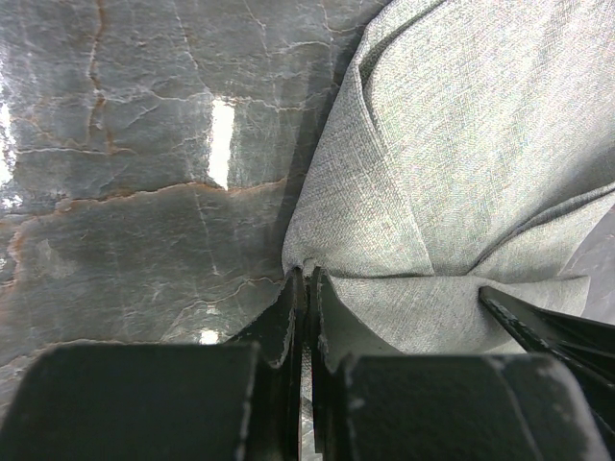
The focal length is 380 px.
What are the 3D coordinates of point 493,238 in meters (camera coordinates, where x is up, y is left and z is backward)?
(-0.004, -0.104, -0.215)

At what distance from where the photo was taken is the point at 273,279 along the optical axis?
151 millimetres

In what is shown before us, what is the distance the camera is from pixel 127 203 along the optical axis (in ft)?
0.37

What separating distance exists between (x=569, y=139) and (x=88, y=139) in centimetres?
24.1

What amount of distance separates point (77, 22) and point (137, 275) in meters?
0.07

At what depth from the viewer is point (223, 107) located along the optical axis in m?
0.12

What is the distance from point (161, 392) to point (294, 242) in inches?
4.40

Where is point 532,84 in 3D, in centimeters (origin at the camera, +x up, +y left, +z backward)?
(7.2, -10.7, -18.1)

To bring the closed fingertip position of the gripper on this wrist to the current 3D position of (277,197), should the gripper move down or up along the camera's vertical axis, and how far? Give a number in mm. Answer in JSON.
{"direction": "up", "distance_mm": 31}

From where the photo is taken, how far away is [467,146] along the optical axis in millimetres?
175

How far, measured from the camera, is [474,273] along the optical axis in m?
0.22

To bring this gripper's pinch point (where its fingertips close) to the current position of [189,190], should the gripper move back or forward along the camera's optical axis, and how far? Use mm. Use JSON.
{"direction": "back", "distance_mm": 29}

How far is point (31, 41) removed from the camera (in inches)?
3.43

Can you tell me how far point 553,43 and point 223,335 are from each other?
20.1 cm

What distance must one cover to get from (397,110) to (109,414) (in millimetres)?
140

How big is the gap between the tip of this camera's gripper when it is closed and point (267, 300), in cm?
2.0

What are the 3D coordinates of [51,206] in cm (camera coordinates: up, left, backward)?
(0.7, 7.2, -10.2)

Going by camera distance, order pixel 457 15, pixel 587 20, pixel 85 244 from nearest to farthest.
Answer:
1. pixel 85 244
2. pixel 457 15
3. pixel 587 20

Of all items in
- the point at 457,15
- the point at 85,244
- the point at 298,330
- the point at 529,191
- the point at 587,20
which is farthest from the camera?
the point at 529,191

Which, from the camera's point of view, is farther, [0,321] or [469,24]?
[469,24]

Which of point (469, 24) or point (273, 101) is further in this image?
point (469, 24)

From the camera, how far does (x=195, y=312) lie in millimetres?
139

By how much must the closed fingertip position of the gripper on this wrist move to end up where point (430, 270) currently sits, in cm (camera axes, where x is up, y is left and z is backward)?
(-0.1, -6.0, -4.0)

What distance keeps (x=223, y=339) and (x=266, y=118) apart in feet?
0.29

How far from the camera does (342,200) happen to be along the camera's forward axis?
0.14 meters

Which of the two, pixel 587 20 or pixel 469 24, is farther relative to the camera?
pixel 587 20

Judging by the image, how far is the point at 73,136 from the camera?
0.10 metres
